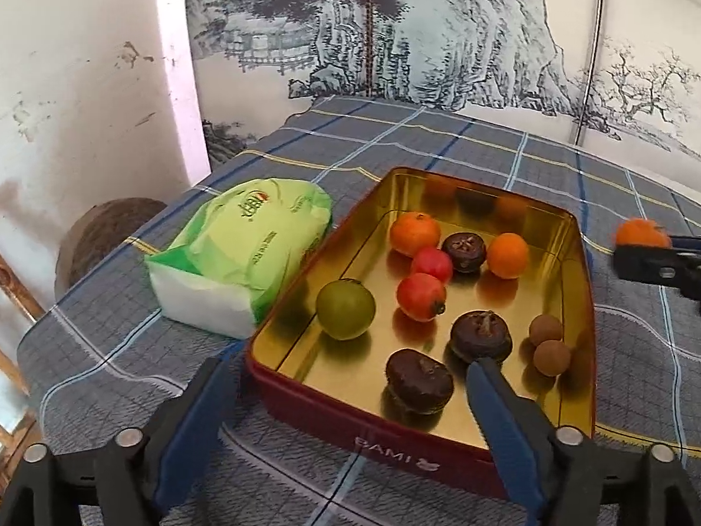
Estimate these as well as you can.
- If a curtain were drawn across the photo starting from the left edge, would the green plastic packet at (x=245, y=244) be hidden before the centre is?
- Yes
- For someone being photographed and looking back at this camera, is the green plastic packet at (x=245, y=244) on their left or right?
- Right
